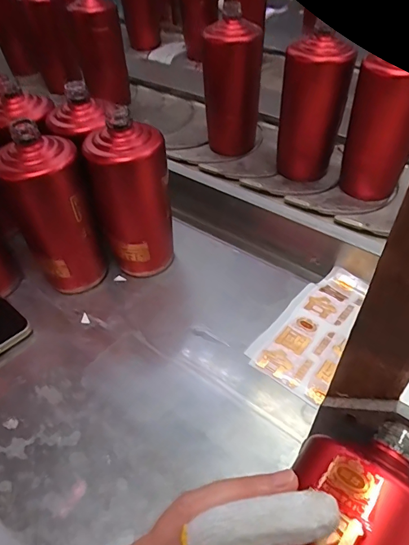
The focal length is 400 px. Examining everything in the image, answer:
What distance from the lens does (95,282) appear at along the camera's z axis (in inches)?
19.54

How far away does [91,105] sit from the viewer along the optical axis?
1.514 feet

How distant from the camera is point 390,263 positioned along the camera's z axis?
189 millimetres

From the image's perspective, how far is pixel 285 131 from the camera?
0.57 metres

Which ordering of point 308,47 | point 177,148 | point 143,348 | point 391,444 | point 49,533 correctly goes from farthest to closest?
point 177,148 → point 308,47 → point 143,348 → point 49,533 → point 391,444

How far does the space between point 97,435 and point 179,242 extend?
25.5 centimetres

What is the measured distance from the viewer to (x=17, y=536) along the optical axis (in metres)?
0.31

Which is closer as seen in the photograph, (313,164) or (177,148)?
(313,164)

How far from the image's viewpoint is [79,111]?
0.46 metres

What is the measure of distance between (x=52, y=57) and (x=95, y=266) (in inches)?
23.82

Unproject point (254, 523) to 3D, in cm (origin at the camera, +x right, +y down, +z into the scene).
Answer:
(2.1, 10.4, 16.4)

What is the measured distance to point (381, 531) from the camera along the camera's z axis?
195 mm

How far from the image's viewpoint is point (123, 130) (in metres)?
0.40

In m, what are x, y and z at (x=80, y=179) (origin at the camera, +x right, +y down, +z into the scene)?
(-0.125, -0.093, 0.408)

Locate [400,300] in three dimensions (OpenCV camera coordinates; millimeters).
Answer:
(96, 14, 195)

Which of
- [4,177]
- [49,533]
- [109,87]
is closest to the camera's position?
[49,533]

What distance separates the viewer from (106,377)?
1.344 feet

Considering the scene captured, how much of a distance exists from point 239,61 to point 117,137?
266mm

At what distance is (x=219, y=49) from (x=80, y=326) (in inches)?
16.03

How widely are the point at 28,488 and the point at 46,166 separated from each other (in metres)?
0.29

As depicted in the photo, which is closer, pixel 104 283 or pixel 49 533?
pixel 49 533

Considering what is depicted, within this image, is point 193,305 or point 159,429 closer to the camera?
point 159,429

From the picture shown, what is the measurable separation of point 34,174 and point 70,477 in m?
0.28
